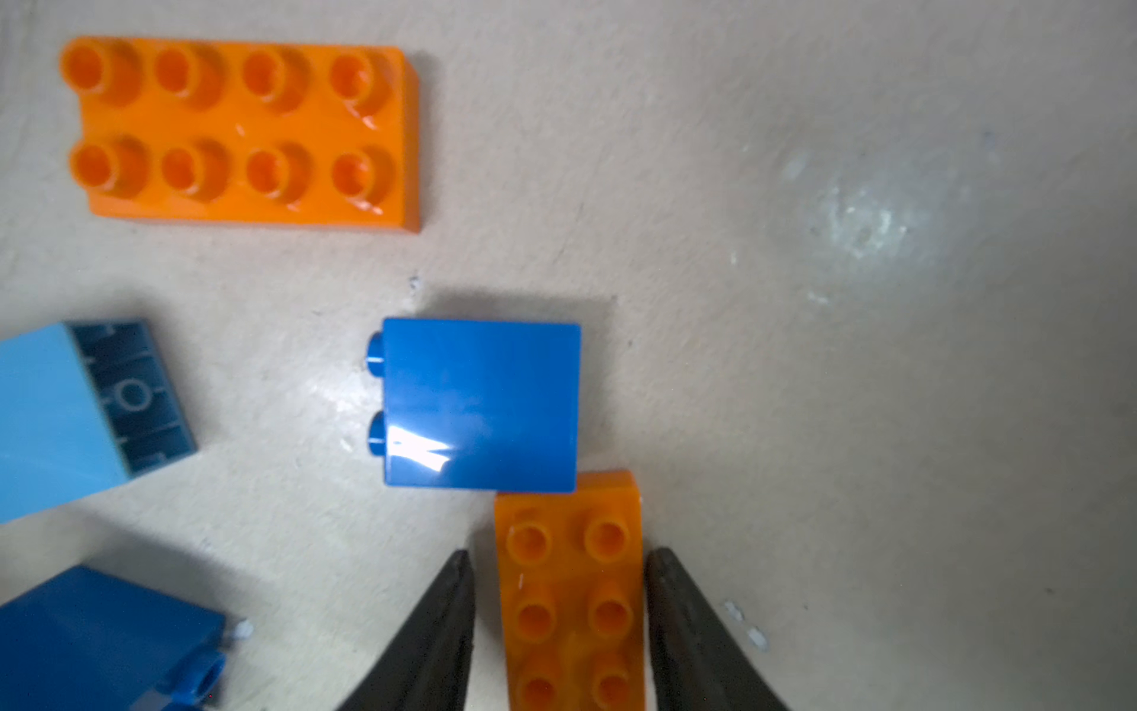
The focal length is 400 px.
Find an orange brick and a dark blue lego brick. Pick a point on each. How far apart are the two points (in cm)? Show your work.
Orange brick: pixel (231, 131), depth ≈ 7.6 cm
Dark blue lego brick: pixel (475, 423), depth ≈ 7.9 cm
Offset in the image plane ≈ 7.0 cm
Depth offset = 7.9 − 7.6 = 0.3 cm
Distance = √(offset in the image plane² + depth offset²) = √(7.0² + 0.3²) = 7.0 cm
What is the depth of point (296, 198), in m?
0.08
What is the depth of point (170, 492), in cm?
9.5
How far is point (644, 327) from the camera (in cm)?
9.1
